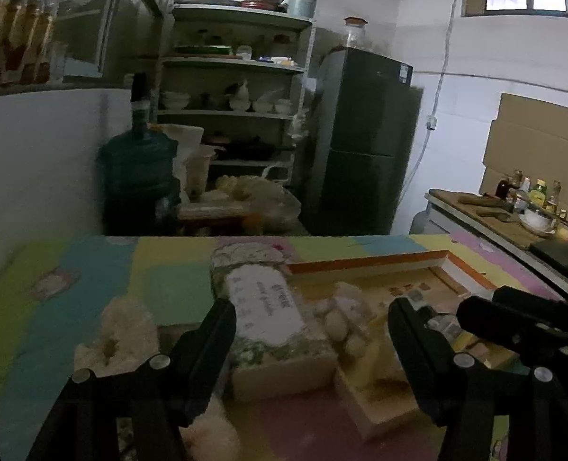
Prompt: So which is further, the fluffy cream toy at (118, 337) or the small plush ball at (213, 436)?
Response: The fluffy cream toy, by depth.

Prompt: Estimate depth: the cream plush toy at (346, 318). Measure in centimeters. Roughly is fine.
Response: Somewhere near 25 centimeters.

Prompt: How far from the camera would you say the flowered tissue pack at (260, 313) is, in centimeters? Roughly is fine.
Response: Roughly 24 centimeters from the viewpoint.

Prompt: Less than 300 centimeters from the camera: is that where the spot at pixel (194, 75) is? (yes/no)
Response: yes

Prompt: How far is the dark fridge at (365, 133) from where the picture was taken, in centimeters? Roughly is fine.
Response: The camera is 189 centimeters from the dark fridge at (365, 133).

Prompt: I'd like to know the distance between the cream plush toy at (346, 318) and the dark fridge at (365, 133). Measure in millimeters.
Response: I get 1880 millimeters.

